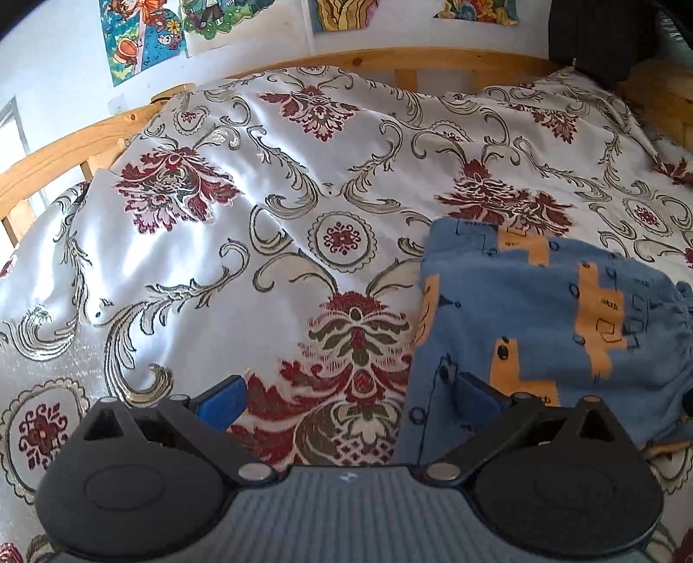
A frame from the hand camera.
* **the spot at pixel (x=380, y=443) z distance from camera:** 15 centimetres
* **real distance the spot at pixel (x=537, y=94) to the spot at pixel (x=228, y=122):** 59 centimetres
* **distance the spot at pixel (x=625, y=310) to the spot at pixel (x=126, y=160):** 53 centimetres
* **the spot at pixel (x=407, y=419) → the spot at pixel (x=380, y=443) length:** 2 centimetres
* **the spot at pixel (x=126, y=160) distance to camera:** 31 centimetres
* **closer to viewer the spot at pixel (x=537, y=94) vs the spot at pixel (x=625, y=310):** the spot at pixel (x=625, y=310)
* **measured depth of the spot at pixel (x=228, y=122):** 38 centimetres
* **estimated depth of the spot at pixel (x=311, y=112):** 40 centimetres
